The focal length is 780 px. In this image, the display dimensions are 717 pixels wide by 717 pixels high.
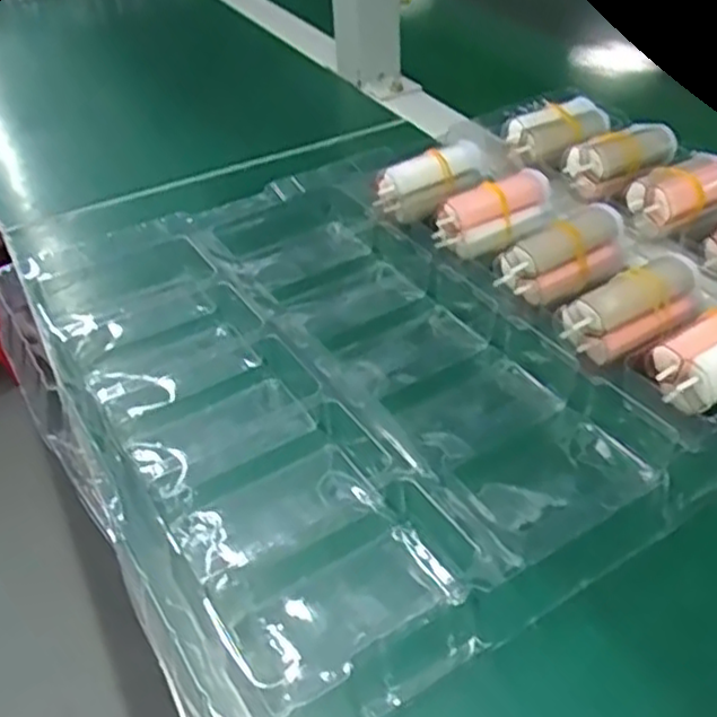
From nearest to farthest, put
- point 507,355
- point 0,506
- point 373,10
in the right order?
point 507,355
point 373,10
point 0,506

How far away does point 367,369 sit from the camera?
0.366 metres

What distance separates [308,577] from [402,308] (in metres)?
0.166

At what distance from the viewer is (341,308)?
1.318ft

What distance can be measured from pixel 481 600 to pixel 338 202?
26.8 cm

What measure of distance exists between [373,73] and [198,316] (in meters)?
0.321

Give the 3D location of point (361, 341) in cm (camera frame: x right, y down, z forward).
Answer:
(0.2, -0.8, 38.4)

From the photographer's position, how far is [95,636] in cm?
121.8

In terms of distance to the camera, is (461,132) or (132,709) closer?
(461,132)

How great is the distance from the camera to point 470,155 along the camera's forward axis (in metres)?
0.468

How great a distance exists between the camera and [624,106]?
223.3cm

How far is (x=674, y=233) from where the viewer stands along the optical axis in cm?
41.7

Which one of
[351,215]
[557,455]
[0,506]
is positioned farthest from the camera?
[0,506]

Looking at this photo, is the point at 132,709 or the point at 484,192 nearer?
the point at 484,192

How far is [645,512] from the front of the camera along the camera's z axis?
299 mm

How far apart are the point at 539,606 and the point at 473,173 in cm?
27.5

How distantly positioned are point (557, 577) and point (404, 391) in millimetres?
110

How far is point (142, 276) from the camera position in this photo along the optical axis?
16.17 inches

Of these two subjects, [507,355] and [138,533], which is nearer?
[138,533]

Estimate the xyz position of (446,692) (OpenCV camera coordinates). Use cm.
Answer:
(2.8, 10.6, 24.9)

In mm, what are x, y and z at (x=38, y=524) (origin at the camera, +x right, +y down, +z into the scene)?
(-460, 239, 1125)

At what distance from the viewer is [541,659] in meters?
0.258

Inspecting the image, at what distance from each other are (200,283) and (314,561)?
0.161 meters
